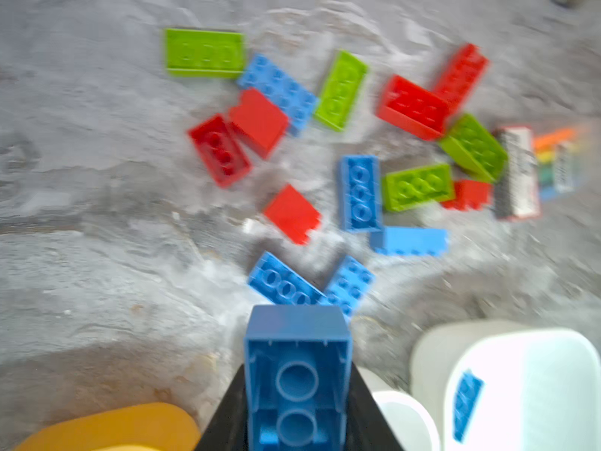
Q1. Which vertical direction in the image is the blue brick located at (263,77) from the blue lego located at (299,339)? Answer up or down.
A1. up

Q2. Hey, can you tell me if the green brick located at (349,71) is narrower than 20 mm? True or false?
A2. false

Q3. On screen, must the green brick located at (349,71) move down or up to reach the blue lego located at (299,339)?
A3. down

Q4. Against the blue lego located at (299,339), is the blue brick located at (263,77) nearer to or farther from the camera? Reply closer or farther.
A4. farther

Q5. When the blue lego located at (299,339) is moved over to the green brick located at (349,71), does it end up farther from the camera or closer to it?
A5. farther

